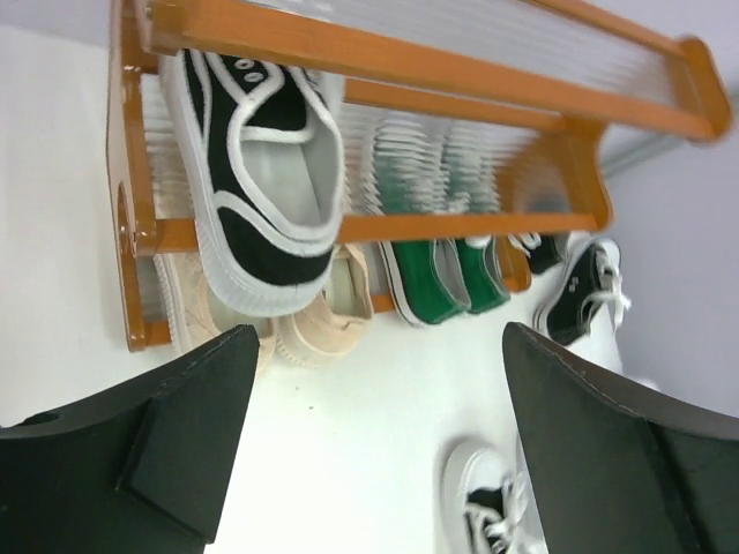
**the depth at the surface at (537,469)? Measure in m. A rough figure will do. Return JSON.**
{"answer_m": 0.11}

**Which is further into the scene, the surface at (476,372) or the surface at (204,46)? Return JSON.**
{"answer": "surface at (476,372)"}

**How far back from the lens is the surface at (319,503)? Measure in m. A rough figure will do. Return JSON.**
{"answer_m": 0.43}

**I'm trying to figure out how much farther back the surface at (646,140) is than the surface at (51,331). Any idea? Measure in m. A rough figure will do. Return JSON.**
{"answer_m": 0.39}

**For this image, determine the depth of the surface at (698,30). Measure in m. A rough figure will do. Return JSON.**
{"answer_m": 0.52}

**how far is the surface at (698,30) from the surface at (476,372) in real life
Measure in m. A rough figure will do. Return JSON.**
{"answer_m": 0.48}

